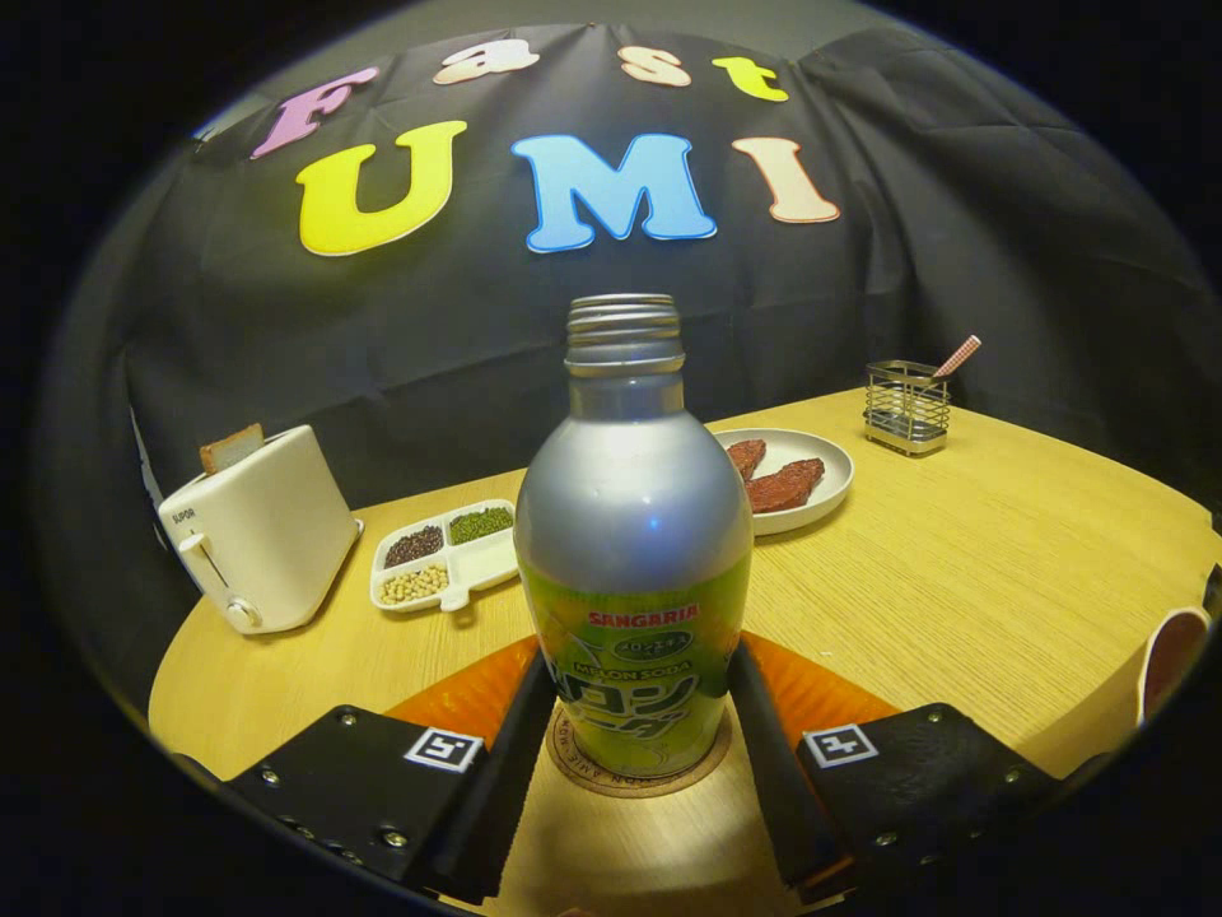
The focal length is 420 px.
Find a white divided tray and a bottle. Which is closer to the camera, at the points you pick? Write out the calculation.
White divided tray: at (481, 562), depth ~ 29.5 cm
Bottle: at (634, 539), depth ~ 8.3 cm
Depths: 8.3 < 29.5
Closer to the camera: bottle
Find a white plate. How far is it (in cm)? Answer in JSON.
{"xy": [792, 443], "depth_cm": 40.9}
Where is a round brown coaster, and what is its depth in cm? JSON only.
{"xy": [577, 766], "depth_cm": 13.2}
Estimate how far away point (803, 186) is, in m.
0.557
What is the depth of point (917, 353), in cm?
77.6
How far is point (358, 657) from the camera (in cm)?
20.9
